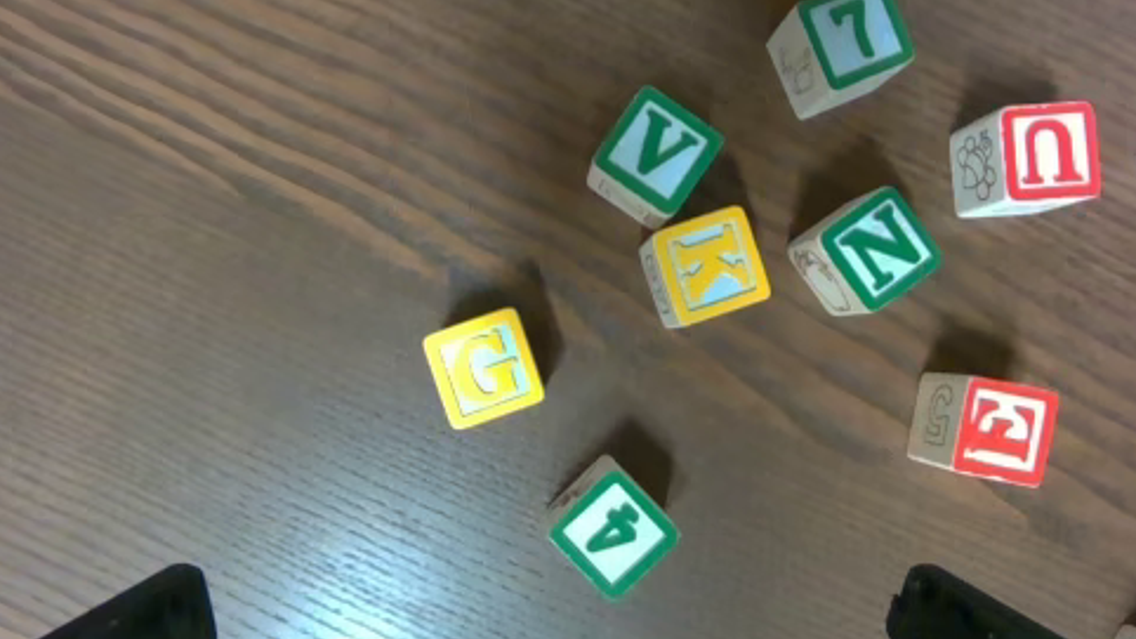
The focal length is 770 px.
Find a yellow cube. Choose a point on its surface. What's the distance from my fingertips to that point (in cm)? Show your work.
Where the fingertips would meet: pixel (538, 612), depth: about 9.5 cm
Yellow cube: pixel (484, 371), depth: about 23.2 cm
Forward = object depth - fingertip depth = 23.2 - 9.5 = 13.7 cm
Right of the fingertips: about -1.8 cm
Down from the fingertips: about -2.5 cm
Straight-line distance = sqrt(forward^2 + right^2 + down^2) = sqrt(13.7^2 + (-1.8)^2 + (-2.5)^2) = 14.0 cm
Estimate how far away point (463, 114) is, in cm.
26.3
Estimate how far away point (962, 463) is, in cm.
23.4
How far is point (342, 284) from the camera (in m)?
0.262
